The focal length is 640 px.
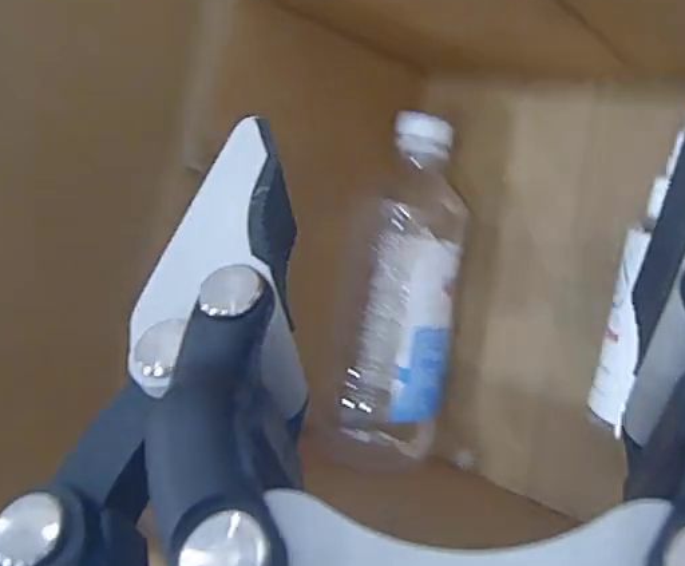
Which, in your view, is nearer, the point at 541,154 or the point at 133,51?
the point at 133,51

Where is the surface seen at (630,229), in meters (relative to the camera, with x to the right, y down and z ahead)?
(0.137, -0.022, 0.299)

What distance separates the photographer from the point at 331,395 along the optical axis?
0.367m

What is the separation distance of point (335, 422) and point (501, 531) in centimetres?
10.1

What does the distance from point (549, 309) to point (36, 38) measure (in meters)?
0.254

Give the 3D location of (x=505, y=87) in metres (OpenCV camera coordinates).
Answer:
(0.088, -0.109, 0.349)

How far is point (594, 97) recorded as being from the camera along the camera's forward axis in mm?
311

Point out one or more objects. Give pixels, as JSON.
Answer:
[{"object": "clear plastic bottle", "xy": [404, 301]}, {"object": "white spray bottle", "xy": [618, 329]}]

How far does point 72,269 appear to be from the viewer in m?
0.269

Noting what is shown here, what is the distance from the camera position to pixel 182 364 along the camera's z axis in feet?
0.276

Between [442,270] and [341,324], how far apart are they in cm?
6.3

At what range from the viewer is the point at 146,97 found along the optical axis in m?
0.270

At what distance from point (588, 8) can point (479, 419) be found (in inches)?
8.98

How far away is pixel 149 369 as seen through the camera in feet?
0.294

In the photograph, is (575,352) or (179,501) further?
(575,352)

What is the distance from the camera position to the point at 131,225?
28.2 cm

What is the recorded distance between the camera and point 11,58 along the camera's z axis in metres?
0.228

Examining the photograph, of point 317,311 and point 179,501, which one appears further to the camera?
point 317,311
